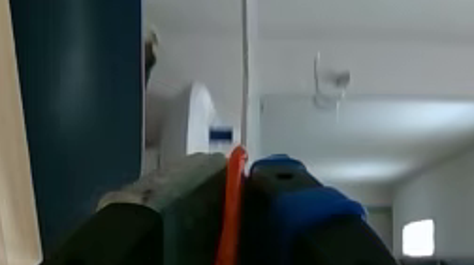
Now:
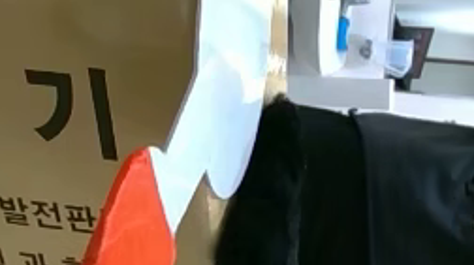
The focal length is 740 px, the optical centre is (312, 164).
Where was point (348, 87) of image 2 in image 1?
hidden
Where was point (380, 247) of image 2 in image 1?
out of view
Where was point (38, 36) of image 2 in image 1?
out of view
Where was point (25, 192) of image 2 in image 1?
out of view
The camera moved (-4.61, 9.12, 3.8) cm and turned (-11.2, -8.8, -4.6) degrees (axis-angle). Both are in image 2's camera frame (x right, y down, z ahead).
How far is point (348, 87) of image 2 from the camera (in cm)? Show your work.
Match in image 1: hidden, so can't triangulate
Depth by eye ≈ 232.7 cm
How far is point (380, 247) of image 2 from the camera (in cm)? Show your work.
Match in image 1: out of view, so can't triangulate
Depth by eye ≈ 97.6 cm
